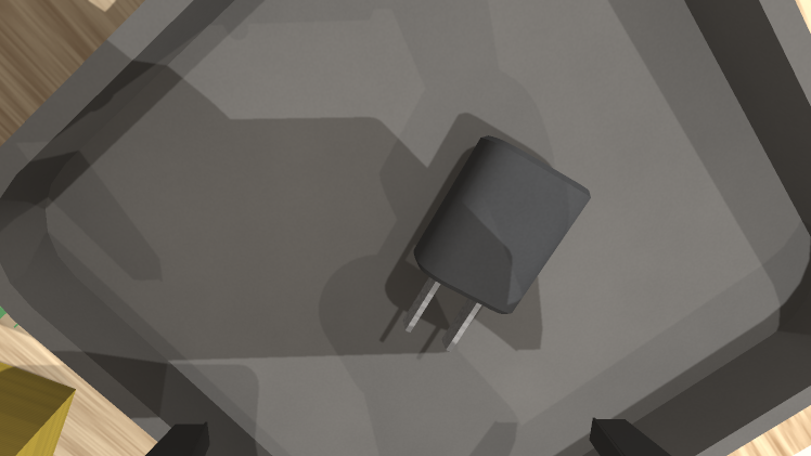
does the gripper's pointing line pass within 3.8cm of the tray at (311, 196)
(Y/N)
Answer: N
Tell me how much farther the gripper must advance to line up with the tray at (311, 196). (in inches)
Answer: 1.2in
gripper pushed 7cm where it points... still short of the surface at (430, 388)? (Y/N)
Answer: N
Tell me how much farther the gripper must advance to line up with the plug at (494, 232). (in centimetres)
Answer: 0.9cm
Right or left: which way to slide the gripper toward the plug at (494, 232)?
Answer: Right
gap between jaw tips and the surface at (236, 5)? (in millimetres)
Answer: 110mm
